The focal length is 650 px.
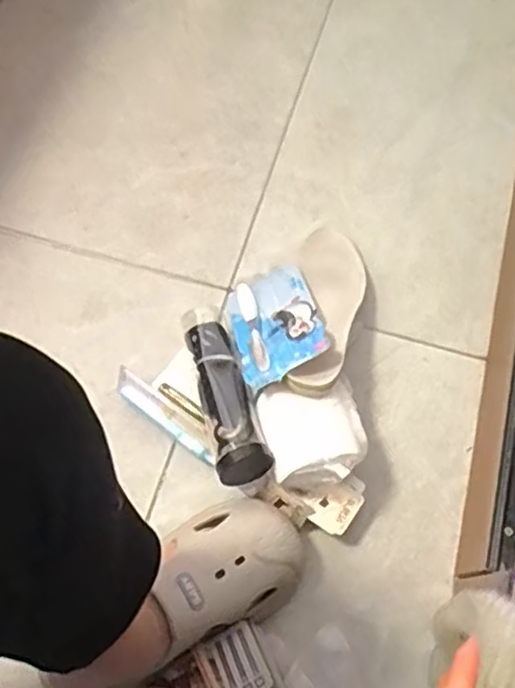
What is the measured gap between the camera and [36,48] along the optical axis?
885mm

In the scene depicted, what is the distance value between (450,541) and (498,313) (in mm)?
263

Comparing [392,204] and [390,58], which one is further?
[390,58]

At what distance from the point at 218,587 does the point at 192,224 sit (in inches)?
16.19

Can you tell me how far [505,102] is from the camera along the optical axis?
837 millimetres

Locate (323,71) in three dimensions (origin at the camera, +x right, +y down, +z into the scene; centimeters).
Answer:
(8.8, -36.4, 85.8)

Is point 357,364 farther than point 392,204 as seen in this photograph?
No

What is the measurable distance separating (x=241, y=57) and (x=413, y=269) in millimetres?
368

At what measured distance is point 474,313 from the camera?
71.7 cm

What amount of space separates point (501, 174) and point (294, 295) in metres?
0.322

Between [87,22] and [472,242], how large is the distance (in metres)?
0.615

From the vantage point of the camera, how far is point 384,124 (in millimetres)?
820

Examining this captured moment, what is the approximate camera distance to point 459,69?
0.867m

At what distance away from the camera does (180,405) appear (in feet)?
2.151

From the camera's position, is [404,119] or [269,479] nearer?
[269,479]

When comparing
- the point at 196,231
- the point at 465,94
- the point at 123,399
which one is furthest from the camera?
the point at 465,94

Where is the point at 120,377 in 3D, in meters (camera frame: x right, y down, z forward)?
(-0.140, 0.034, 0.671)

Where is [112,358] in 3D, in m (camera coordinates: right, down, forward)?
(-0.156, 0.015, 0.699)

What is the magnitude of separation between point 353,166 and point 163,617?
0.546 meters

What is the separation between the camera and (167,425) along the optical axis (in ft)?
2.140

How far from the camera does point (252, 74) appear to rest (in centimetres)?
83.6

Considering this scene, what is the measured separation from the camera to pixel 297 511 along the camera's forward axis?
60.7 centimetres

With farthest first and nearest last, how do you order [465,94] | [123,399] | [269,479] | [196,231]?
[465,94]
[196,231]
[123,399]
[269,479]
